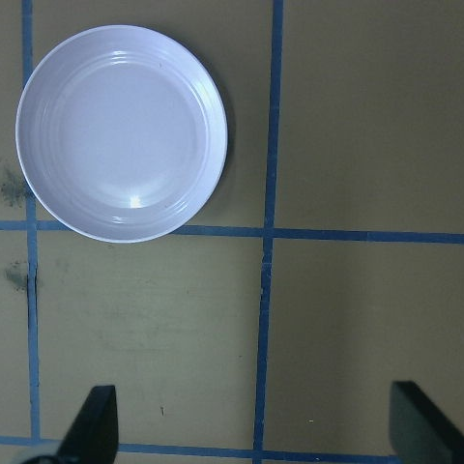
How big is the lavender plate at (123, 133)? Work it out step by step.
True size: about 19.9 cm
Opposite edges: (121, 25), (121, 243)
Size in the image = 243 - 25 = 218 px
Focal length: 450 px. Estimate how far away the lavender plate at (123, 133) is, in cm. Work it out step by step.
Distance = focal length * true size / size in the image = 450 * 19.9 / 218 = 41.1 cm
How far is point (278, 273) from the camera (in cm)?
44.8
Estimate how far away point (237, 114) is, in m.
0.43
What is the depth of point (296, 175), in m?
0.44
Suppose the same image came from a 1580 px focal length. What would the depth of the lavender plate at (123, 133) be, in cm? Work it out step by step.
Distance = focal length * true size / size in the image = 1580 * 19.9 / 218 = 144.2 cm
